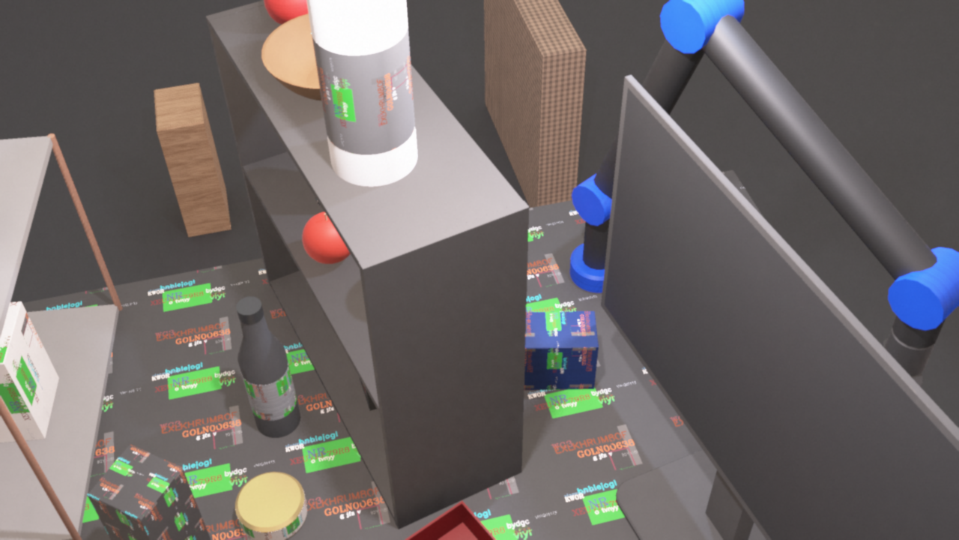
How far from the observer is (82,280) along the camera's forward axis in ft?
8.844

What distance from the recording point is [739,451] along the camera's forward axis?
3.714ft

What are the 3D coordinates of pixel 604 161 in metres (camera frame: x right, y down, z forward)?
(0.168, -0.146, 1.406)

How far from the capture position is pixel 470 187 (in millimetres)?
1033

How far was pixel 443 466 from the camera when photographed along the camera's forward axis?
124.8cm

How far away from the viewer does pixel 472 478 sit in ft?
4.264

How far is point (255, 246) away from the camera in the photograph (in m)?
2.774

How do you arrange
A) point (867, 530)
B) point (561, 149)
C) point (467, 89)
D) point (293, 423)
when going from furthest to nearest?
point (467, 89), point (561, 149), point (293, 423), point (867, 530)

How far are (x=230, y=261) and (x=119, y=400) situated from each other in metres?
1.323

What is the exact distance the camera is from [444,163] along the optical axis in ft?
3.478

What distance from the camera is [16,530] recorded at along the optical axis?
1290 mm

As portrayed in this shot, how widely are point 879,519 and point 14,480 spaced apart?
1.039 m

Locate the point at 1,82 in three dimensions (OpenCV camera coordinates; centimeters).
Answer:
(-151.0, -59.3, 330.0)

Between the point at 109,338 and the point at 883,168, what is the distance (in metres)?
2.253

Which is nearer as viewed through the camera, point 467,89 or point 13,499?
point 13,499

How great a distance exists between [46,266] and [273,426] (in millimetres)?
1626

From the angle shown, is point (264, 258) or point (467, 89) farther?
point (467, 89)
